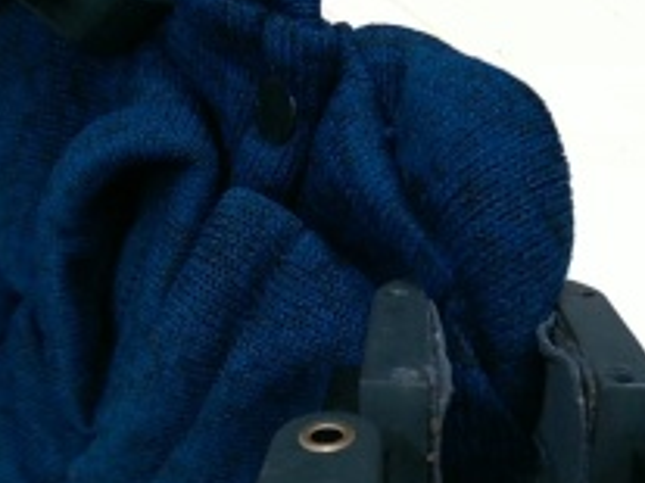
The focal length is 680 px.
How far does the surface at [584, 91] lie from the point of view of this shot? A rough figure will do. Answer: 28 cm
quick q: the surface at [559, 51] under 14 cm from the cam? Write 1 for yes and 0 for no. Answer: 0
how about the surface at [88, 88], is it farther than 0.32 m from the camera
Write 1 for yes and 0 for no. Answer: 0
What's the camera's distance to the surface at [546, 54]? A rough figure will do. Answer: 30 cm
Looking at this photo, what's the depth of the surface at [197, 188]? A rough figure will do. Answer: 12 cm
